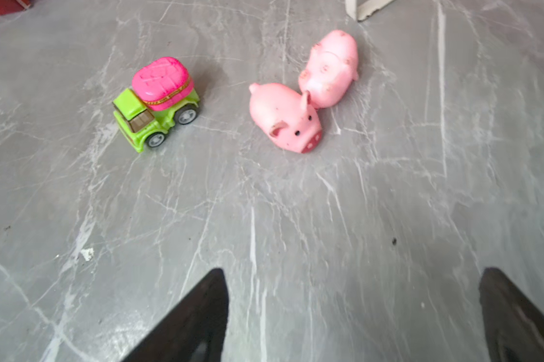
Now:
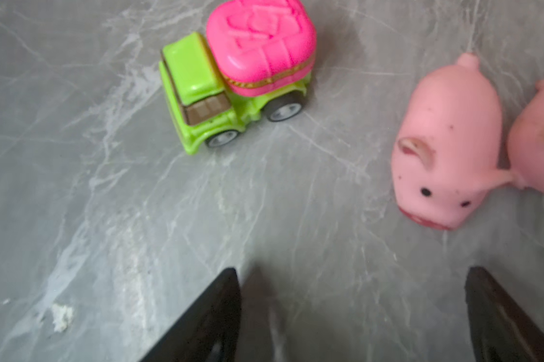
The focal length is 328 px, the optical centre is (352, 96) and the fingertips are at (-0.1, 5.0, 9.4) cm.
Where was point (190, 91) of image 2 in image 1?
[130, 113]
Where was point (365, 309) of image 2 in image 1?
[247, 193]
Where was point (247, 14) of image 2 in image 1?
[149, 71]
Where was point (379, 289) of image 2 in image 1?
[253, 181]
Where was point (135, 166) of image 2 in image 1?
[112, 172]
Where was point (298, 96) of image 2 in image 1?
[192, 106]
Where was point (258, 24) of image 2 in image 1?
[155, 73]
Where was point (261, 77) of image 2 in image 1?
[162, 96]
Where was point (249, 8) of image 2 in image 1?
[149, 68]
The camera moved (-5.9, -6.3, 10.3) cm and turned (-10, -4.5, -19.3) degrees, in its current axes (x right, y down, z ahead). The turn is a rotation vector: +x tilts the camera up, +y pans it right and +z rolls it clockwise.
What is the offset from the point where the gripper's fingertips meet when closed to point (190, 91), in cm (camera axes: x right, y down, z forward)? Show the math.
Same point in image 1: (130, 113)
Lens distortion: small
Without the rotation = (130, 113) rotated by (10, 4.5, 19.3) degrees = (176, -12)
Disparity in y = -12 - 91 = -103 px
Pixels from centre = -12 - 96 = -108 px
Depth = (focal length * move down - pixels from centre * move ahead) / disparity = (328 * (-6.3) - (-108) * 10.3) / (-103) = (-2066.4 - (-1112.4)) / (-103) = -954 / (-103) = 9.3 cm
Right of the camera = (x - centre x) * depth / focal length = (190 - 352) * 9.3 / 328 = -4.6 cm
Down from the camera = (y - centre y) * depth / focal length = (91 - 96) * 9.3 / 328 = -0.1 cm
From the fingertips = (right, down, depth) - fingertips = (-4.6, -0.1, 9.3) - (-0.1, 5.0, 9.4) = (-4.5, -5.1, -0.1) cm
If I closed now, would that point be between the fingertips? no
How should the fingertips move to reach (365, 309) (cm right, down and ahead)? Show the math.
Same point in image 1: (247, 193)
Lens distortion: small
Without the rotation = (247, 193) rotated by (10, 4.5, 19.3) degrees = (261, 99)
Disparity in y = 99 - 309 = -210 px
Pixels from centre = 99 - 96 = 3 px
Depth = (focal length * move down - pixels from centre * move ahead) / disparity = (328 * (-6.3) - 3 * 10.3) / (-210) = (-2066.4 - 30.9) / (-210) = -2097.3 / (-210) = 10.0 cm
Right of the camera: about 0.4 cm
Down from the camera: about 6.1 cm
From the fingertips = (right, down, depth) - fingertips = (0.4, 6.1, 10.0) - (-0.1, 5.0, 9.4) = (0.5, 1.1, 0.6) cm
If I closed now, would that point be between the fingertips? maybe
